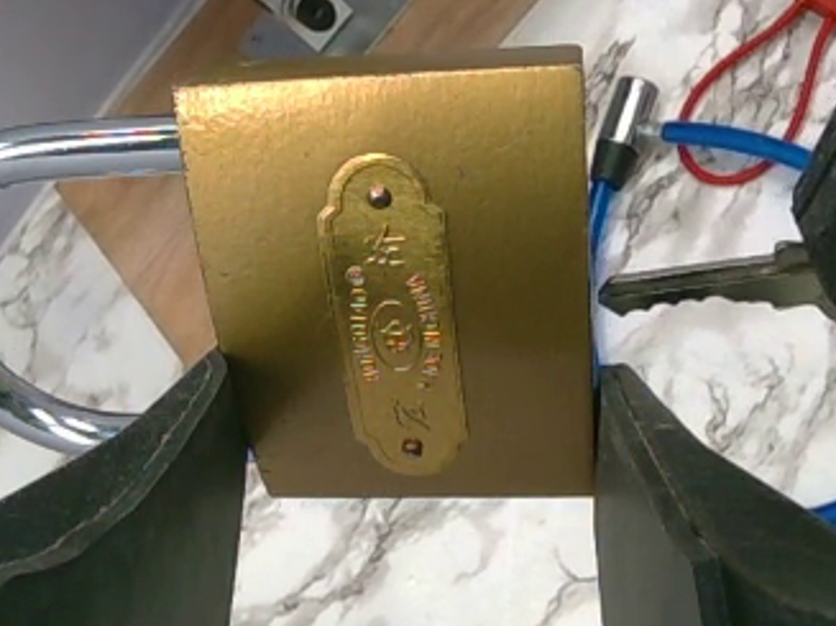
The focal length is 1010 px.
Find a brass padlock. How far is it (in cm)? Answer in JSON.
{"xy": [389, 205], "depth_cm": 12.3}
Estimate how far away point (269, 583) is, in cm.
57.0
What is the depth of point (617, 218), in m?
0.549
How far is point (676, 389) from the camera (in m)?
0.505
